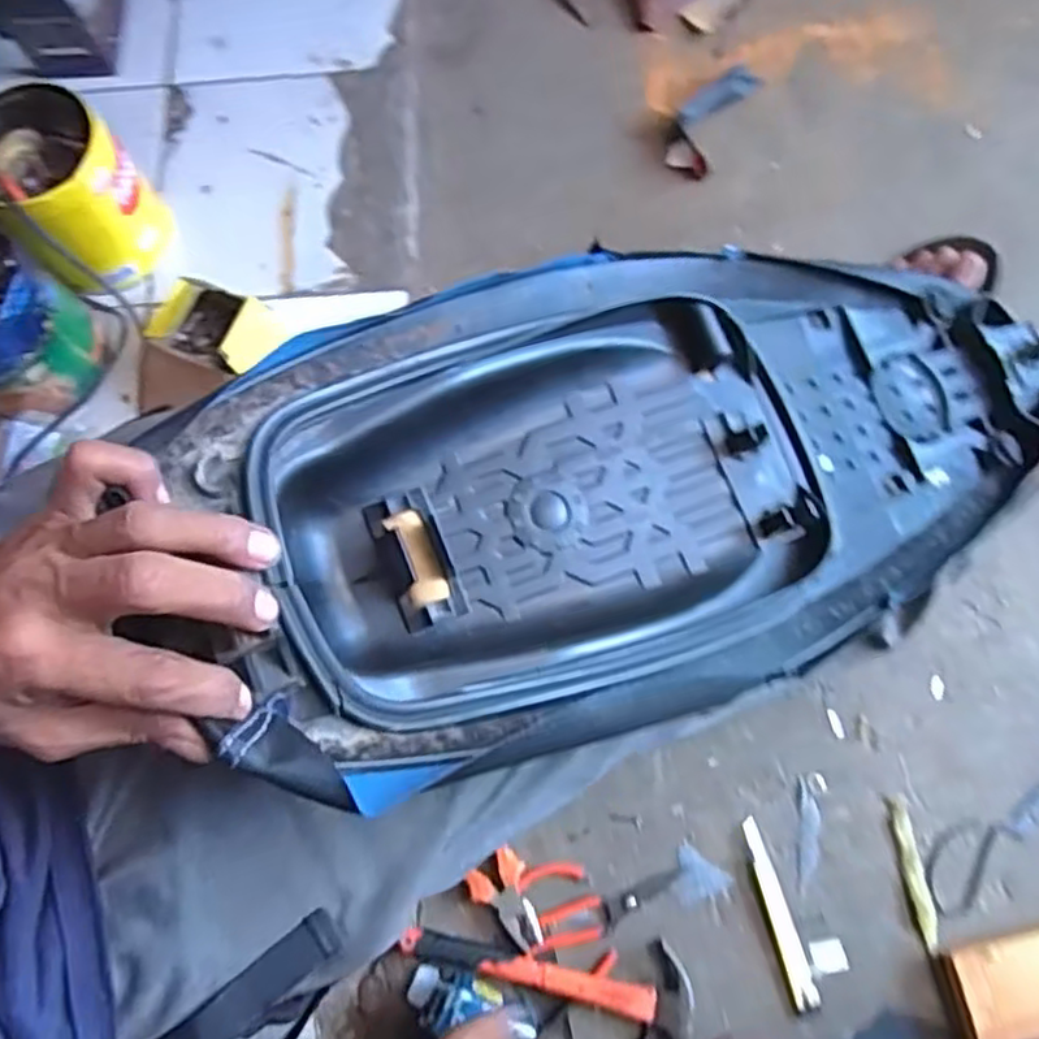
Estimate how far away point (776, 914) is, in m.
0.756
